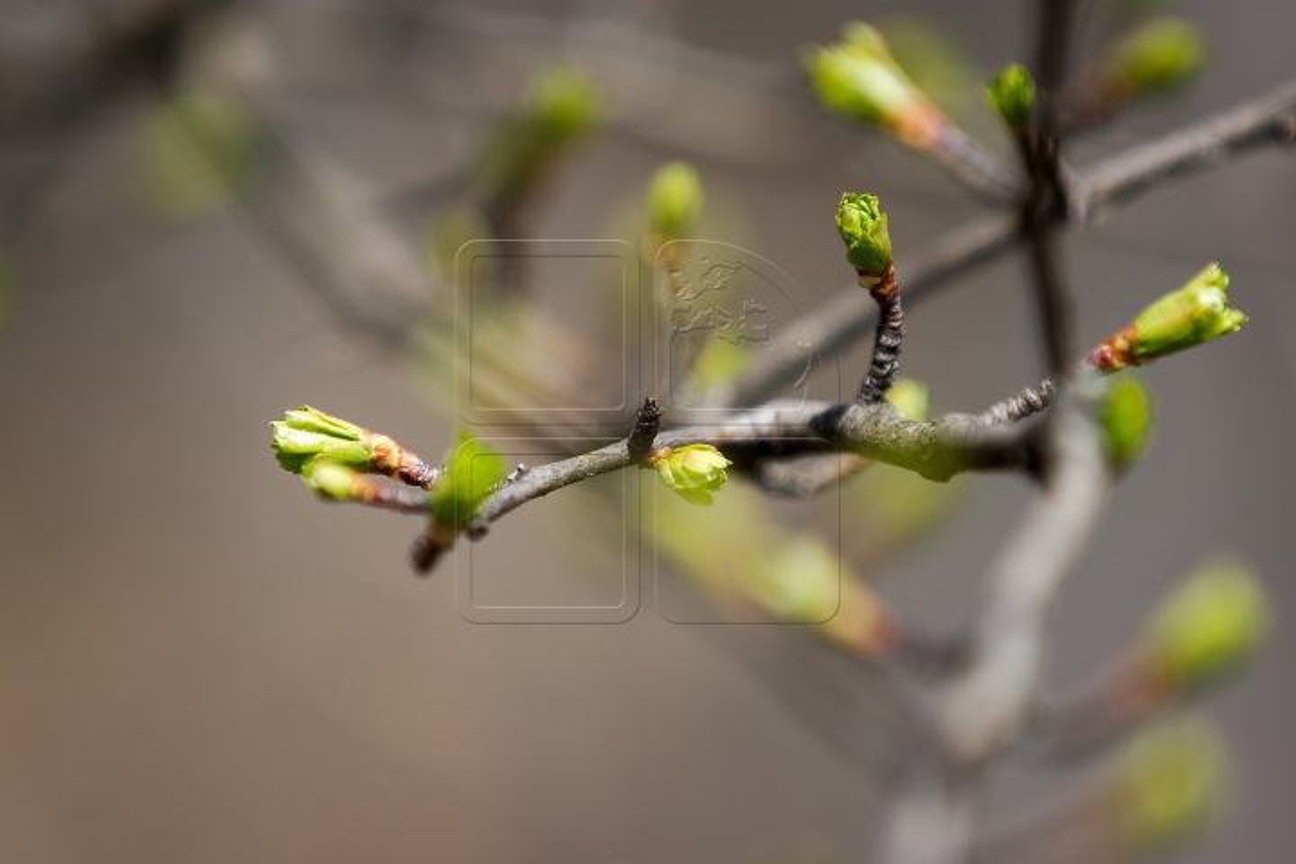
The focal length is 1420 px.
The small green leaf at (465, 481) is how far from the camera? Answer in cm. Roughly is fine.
Its depth is about 16 cm.
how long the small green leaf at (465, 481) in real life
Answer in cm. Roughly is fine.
Probably 1 cm.
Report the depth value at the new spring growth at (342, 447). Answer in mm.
The camera is 172 mm from the new spring growth at (342, 447).
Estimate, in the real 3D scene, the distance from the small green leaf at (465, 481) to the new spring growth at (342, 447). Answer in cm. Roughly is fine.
My estimate is 2 cm.
